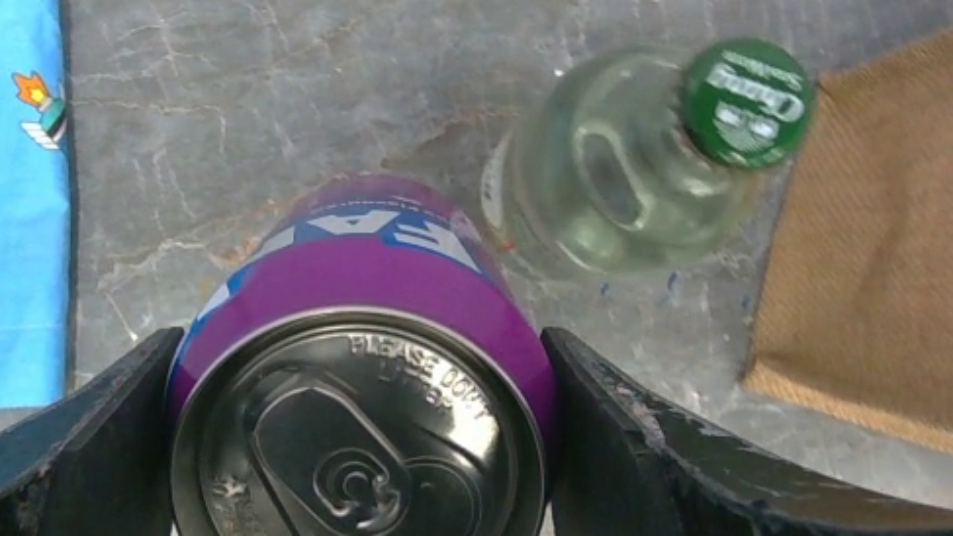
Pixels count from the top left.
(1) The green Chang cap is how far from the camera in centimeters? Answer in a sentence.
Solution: The camera is 14.8 cm from the green Chang cap.
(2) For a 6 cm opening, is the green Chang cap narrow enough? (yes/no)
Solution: Yes
